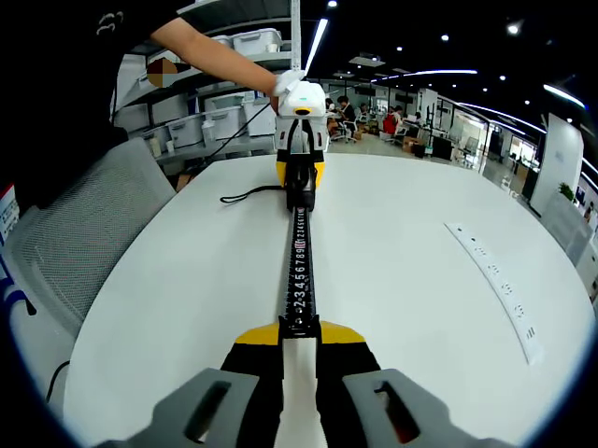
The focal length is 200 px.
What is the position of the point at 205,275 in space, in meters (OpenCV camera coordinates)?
(-0.117, 0.053, 0.211)

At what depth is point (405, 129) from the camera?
412.0 centimetres

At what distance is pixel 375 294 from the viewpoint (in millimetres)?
191

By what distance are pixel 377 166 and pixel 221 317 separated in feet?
1.82

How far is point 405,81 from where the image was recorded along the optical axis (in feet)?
14.04

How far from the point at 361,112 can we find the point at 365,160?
18.283 ft

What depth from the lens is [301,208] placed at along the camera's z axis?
11.21 inches

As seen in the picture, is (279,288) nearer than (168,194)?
Yes

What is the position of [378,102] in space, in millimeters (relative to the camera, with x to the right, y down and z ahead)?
(2336, -3986, 4798)

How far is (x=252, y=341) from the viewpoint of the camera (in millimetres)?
79

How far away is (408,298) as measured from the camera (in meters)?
0.18

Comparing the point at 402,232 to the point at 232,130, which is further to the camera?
the point at 232,130

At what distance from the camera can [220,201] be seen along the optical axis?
36.5cm

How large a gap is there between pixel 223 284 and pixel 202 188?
325mm

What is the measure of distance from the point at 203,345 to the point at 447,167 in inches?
36.83

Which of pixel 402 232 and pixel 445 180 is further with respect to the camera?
pixel 445 180

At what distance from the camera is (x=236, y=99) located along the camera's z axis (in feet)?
4.01

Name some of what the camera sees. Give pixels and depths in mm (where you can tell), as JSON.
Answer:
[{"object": "white power strip", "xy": [495, 285]}, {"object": "grey mesh chair", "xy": [70, 246]}, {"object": "black tape measure case", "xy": [299, 183], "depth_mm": 285}]
